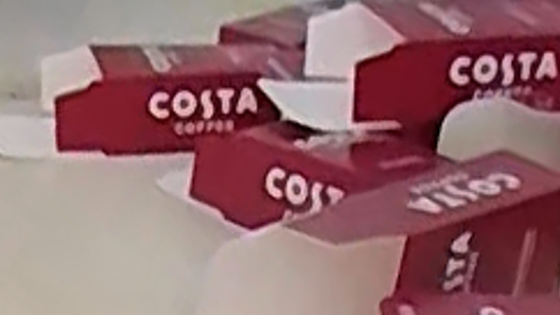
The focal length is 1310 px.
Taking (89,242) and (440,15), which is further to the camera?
(440,15)

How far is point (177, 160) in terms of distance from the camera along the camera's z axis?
64.8cm

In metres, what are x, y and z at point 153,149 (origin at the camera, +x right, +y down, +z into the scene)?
(-0.065, -0.004, 0.678)

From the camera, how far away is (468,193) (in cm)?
51.3

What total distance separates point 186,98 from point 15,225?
0.127m

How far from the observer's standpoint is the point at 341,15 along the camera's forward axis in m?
0.664

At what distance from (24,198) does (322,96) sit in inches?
5.99

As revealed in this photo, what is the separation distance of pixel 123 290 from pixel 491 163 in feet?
0.512

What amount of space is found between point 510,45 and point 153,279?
0.678ft

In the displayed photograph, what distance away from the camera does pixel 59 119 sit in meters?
0.678

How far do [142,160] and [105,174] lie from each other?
21 mm

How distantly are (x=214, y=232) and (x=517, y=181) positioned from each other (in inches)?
5.76

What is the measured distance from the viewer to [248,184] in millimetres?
600

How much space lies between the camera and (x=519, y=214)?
0.509m

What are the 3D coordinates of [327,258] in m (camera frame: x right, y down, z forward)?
(0.017, 0.035, 0.458)

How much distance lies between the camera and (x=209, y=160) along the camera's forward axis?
62.2 centimetres

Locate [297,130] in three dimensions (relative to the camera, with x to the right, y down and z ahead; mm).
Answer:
(8, -12, 611)

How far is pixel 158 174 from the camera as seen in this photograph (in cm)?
64.4

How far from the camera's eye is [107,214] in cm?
61.2
